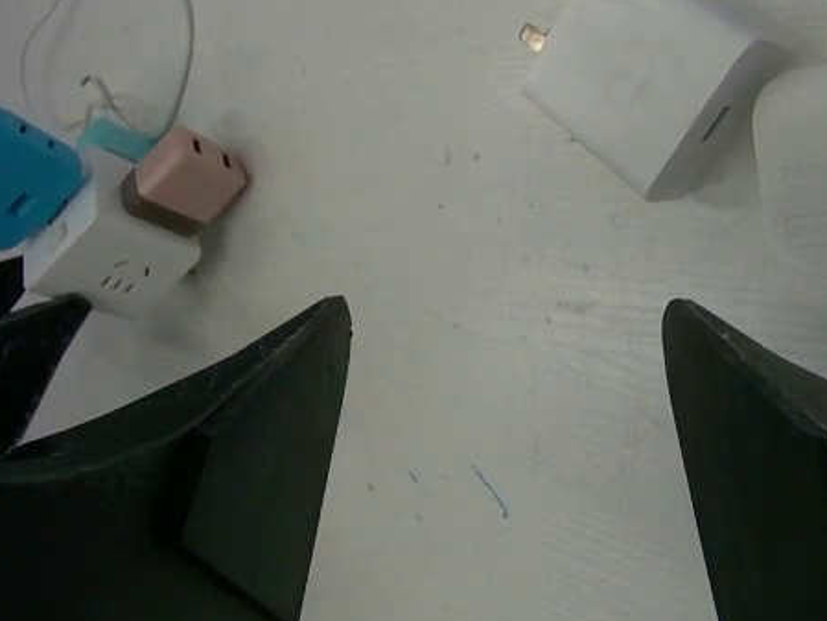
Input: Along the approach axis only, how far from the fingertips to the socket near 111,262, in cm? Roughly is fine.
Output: 13
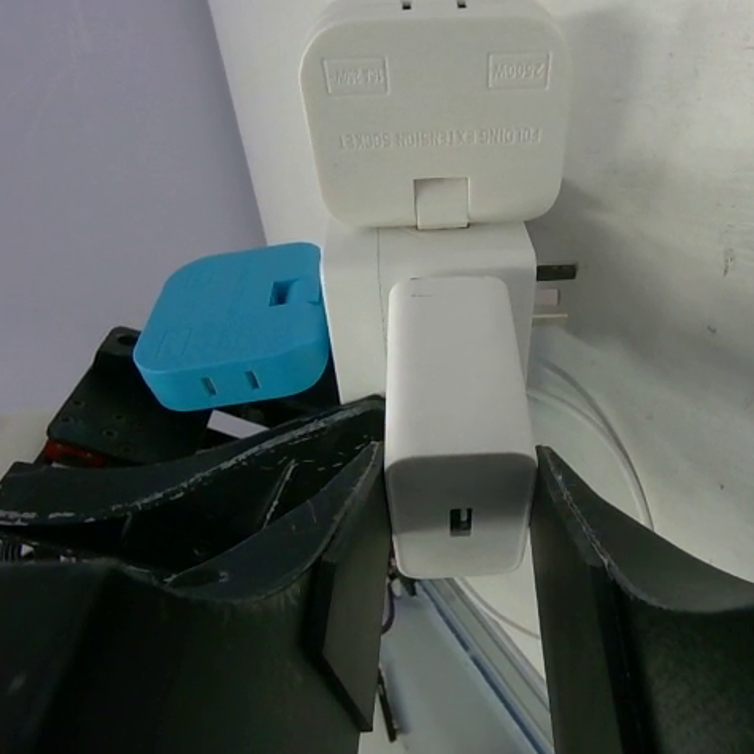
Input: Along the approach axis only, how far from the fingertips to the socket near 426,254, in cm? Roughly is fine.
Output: 5
